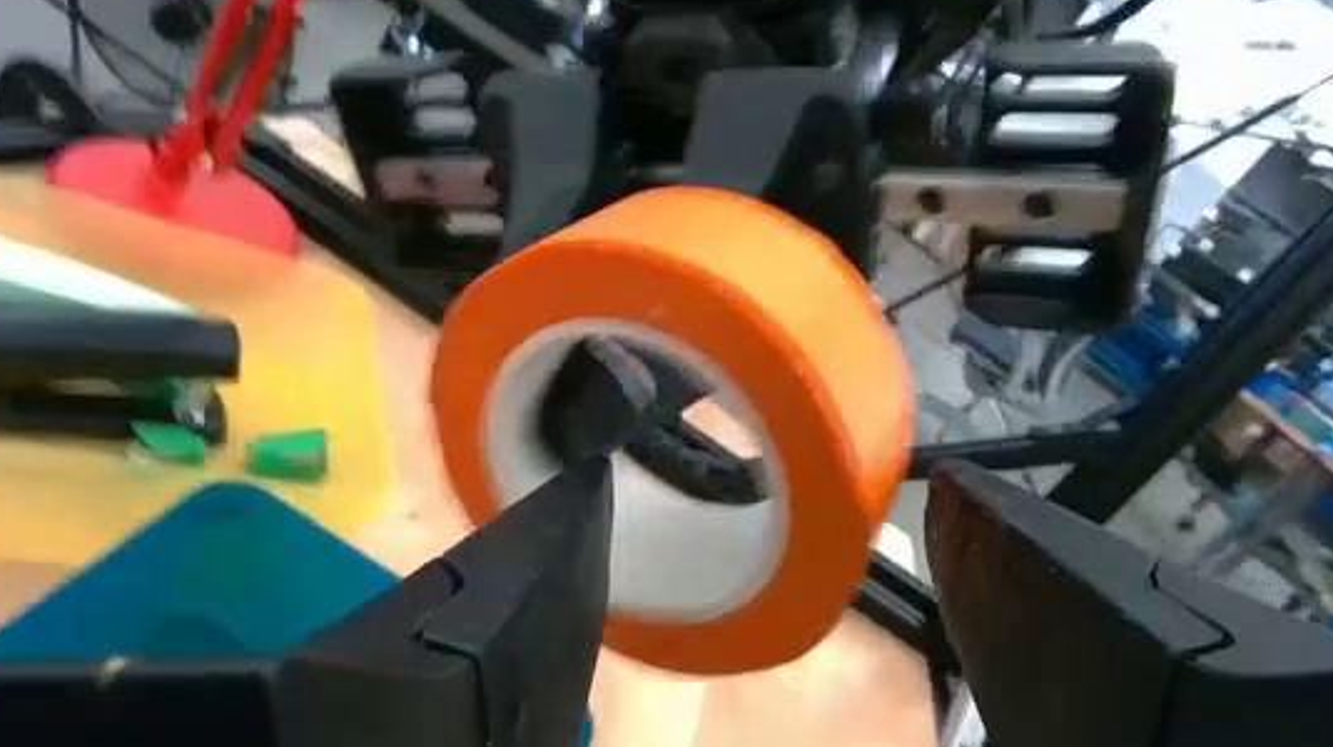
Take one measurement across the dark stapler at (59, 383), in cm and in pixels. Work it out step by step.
True size ≈ 5.8 cm
Opposite edges: (57, 434), (63, 310)
Size in pixels = √((63 − 57)² + (434 − 310)²) = 124 px
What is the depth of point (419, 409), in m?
0.538
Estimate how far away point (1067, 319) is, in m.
0.172
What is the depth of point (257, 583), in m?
0.335
